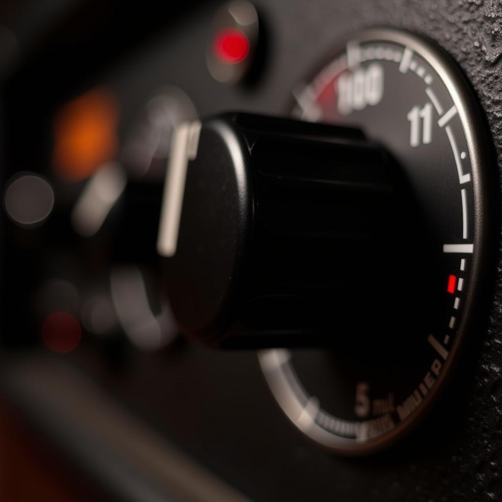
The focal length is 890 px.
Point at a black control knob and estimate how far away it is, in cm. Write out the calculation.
Position in the image: (283, 234)
Edge pixels: (164, 200), (423, 276)
Apparent size = √((423 − 164)² + (276 − 200)²) = 270 px
Real size ≈ 2.2 cm
Distance = focal length × real size / apparent size = 890 × 2.2 / 270 = 7.3 cm
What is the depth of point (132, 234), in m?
0.102
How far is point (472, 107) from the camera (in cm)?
7.0
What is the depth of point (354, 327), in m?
0.075
